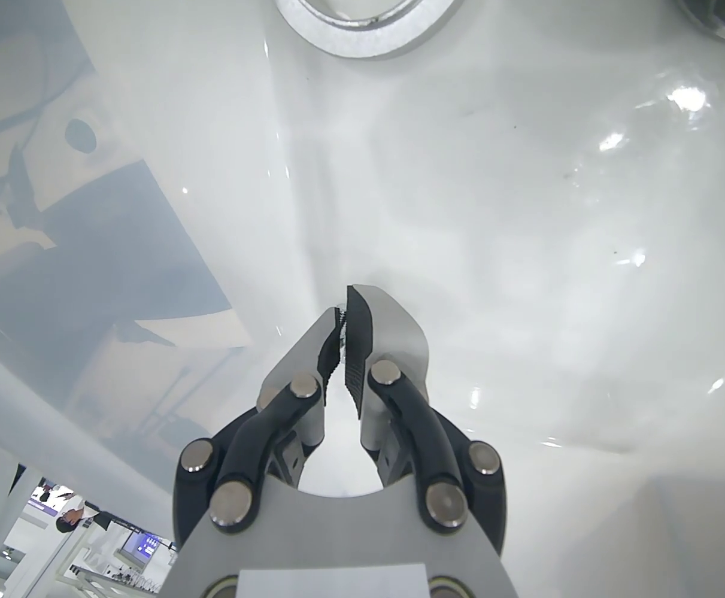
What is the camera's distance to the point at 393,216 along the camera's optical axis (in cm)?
10.6

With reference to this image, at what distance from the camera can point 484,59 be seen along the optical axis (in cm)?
7.0

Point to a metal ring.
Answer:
(361, 35)

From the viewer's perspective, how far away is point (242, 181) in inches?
4.63

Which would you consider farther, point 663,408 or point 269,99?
point 663,408

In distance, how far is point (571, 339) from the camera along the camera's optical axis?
0.116 meters

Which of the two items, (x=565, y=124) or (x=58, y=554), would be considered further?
(x=58, y=554)

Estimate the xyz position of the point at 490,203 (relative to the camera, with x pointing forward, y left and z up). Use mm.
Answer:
(92, -41, 30)

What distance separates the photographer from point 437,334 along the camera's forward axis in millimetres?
136

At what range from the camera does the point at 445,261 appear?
0.111 meters

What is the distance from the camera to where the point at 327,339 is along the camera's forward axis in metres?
0.105

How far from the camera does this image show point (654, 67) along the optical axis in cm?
6.0

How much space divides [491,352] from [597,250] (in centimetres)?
6.1

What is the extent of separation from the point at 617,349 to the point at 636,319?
0.016 metres

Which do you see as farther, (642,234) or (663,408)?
(663,408)

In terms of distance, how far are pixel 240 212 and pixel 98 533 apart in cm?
417.3

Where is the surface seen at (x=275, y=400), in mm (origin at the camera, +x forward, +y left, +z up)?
(80, 24, -28)

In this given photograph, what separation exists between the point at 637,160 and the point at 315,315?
137 millimetres
